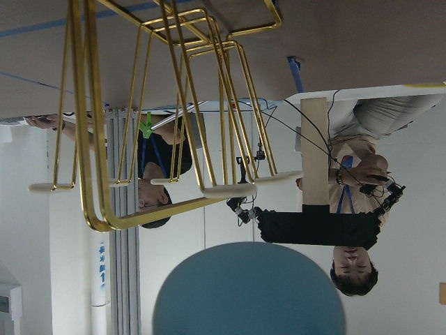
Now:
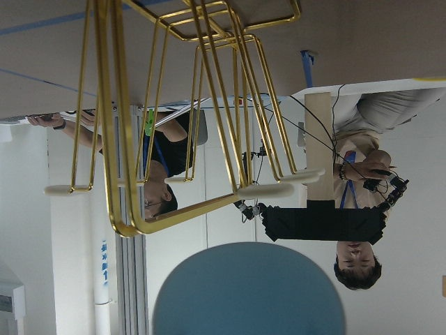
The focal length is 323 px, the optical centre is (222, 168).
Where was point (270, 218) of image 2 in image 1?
[266, 222]
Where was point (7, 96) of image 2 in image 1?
[4, 97]
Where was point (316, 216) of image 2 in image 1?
[311, 220]
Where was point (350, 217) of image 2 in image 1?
[344, 222]
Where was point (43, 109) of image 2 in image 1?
[40, 111]
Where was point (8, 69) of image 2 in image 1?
[3, 71]
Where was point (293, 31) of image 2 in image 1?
[277, 37]
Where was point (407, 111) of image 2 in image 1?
[402, 117]
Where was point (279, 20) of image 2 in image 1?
[261, 27]
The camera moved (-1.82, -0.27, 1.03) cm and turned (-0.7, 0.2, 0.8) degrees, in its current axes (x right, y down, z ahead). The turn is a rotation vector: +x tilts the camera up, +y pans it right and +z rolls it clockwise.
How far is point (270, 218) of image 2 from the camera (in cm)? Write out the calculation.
In image 1: (266, 222)
Lens distortion: small
Without the rotation = (266, 222) rotated by (0.7, -0.2, -0.8) degrees = (265, 217)
Disparity in x = 265 - 270 = -5 px, too small to triangulate
Estimated depth ≈ 126.5 cm
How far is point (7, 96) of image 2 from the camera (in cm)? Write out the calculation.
In image 1: (4, 97)
Lens distortion: small
Without the rotation = (4, 97) rotated by (0.7, -0.2, -0.8) degrees = (1, 96)
Disparity in x = 1 - 7 = -6 px, too small to triangulate
Estimated depth ≈ 60.5 cm
